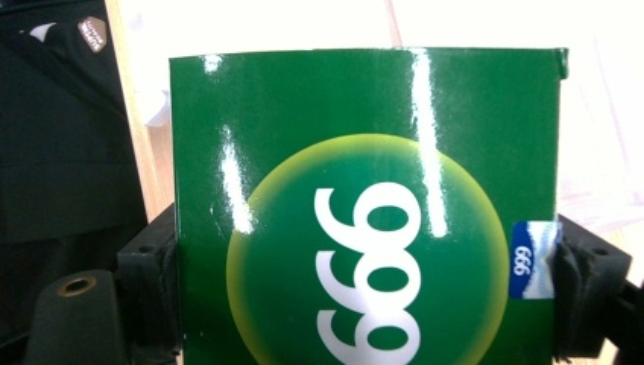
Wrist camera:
Input: Can you tell how far the green box at 365,189 is from the camera?
[1] 4.9 inches
[2] 2.5 inches
Output: [2]
Input: Can you tell how far the surface at 547,286 is from the camera?
[1] 1.6 inches
[2] 2.7 inches
Output: [2]
Input: Can you tell how far the surface at 217,347 is from the camera?
[1] 1.3 inches
[2] 2.8 inches
[3] 0.6 inches
Output: [2]
Input: Can you tell how far the surface at 462,335 is from the camera?
[1] 5.0 inches
[2] 2.7 inches
[3] 9.3 inches
[4] 1.5 inches
Output: [2]
